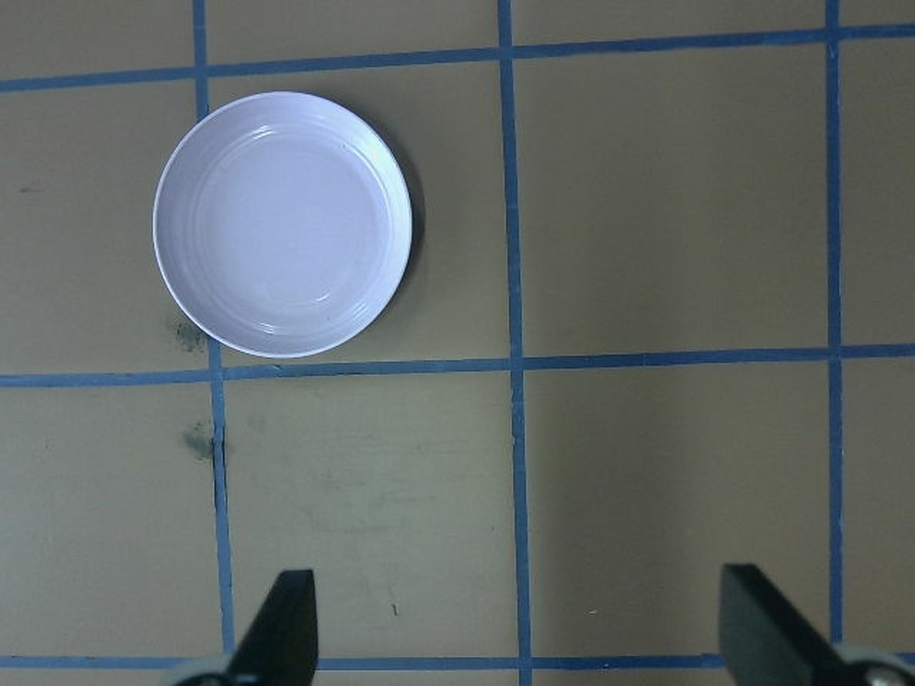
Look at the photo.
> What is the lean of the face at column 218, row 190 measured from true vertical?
78 deg
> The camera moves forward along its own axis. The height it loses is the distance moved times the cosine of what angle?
5 deg
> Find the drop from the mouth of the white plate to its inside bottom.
22 millimetres
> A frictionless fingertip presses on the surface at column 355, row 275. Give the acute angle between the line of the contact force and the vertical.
9 deg
